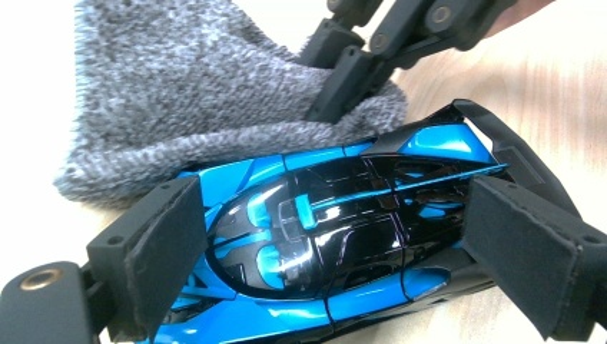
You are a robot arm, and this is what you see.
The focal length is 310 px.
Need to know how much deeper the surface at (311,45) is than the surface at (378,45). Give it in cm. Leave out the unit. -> 2.4
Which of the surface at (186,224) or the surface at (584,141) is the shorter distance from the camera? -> surface at (186,224)
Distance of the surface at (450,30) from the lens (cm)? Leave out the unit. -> 9.9
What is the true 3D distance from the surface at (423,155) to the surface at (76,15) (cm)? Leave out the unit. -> 13.1
